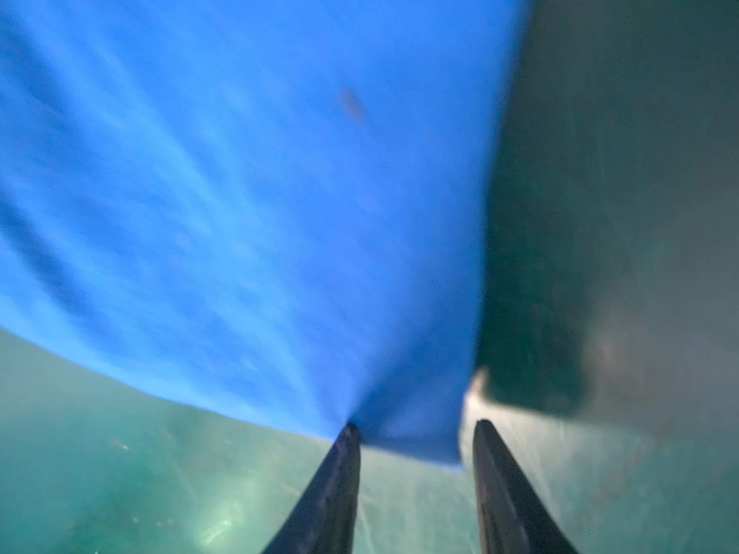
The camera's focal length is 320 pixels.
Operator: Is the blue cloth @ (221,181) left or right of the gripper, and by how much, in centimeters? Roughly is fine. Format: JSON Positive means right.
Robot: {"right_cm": -4}
